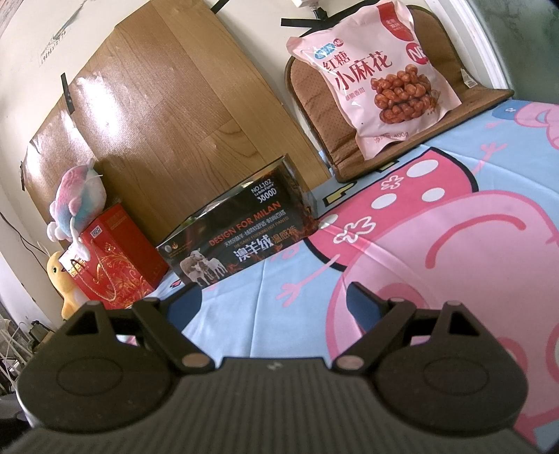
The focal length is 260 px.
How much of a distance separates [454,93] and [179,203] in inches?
23.17

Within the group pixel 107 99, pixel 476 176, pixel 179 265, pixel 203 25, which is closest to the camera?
pixel 476 176

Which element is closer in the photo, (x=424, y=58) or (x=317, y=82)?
(x=424, y=58)

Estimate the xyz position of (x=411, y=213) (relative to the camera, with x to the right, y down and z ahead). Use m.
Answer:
(0.119, -0.010, 0.203)

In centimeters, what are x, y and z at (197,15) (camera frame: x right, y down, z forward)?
(-14.7, -40.6, 36.5)

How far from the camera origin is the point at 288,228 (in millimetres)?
291

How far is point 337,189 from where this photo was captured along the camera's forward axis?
14.72 inches

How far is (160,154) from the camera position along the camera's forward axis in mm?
487

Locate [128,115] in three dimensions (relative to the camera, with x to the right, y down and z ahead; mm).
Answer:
(-305, -231, 453)

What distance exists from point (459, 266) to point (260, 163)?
42.0 cm

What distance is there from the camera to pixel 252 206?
28.6 centimetres

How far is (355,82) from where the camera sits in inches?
13.08

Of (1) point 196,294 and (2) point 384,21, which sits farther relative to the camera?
(2) point 384,21

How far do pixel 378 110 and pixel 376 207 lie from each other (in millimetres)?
189

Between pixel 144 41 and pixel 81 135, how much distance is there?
27.3 cm

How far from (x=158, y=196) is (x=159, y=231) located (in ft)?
0.29

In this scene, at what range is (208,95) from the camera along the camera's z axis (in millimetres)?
429

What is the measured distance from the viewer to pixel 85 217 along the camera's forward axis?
43.6cm

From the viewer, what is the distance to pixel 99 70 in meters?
0.41

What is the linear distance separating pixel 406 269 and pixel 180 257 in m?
0.27

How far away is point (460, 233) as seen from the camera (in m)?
0.15

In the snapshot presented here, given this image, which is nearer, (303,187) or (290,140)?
(303,187)

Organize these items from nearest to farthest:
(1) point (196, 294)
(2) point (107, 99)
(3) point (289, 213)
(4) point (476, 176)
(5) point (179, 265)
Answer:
(1) point (196, 294) → (4) point (476, 176) → (3) point (289, 213) → (5) point (179, 265) → (2) point (107, 99)
